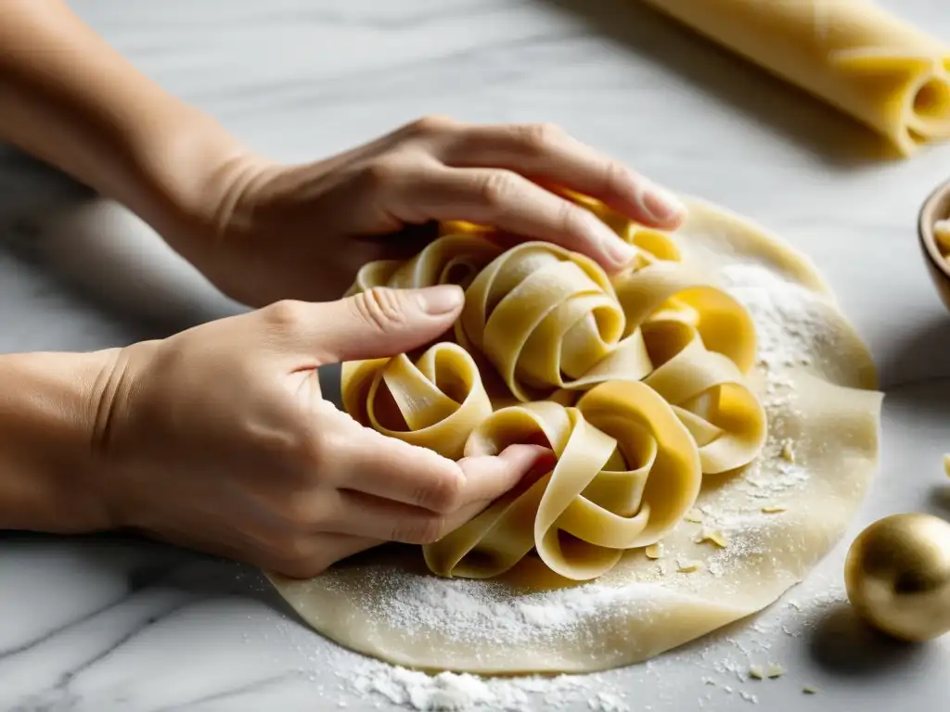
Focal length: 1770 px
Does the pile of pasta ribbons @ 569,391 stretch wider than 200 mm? no
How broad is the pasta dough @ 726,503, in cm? 21.6 cm
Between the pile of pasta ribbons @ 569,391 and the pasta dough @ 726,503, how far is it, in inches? 2.8 in
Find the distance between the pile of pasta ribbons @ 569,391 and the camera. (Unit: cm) 67.0 cm
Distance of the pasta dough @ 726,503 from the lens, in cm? 65.8 cm
